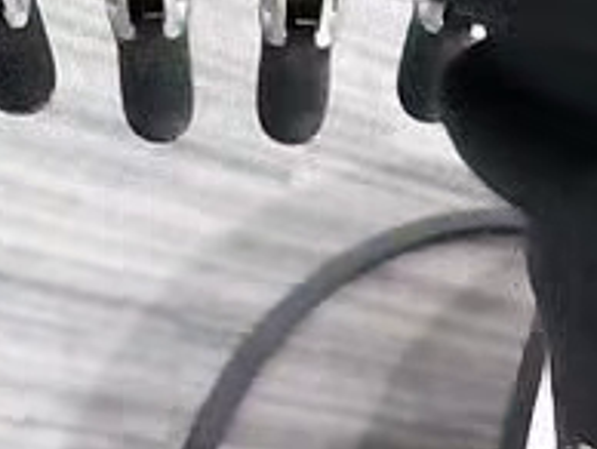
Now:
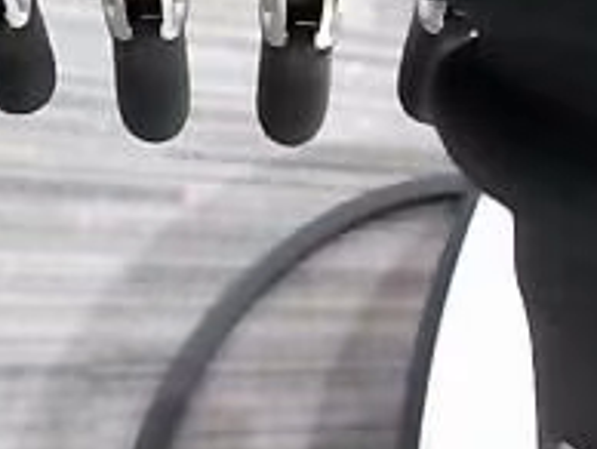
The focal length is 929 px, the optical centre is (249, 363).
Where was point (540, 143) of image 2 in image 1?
on the gripper
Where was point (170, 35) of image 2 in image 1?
on the gripper
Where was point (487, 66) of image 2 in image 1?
on the gripper
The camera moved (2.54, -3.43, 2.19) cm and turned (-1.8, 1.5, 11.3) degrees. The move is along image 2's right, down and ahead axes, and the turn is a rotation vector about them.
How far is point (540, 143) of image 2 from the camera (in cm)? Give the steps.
Match in image 1: it moves with the camera, so can't triangulate
Depth: about 6.3 cm
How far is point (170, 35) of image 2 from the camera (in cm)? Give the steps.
Match in image 1: it moves with the camera, so can't triangulate
Depth: about 17.3 cm
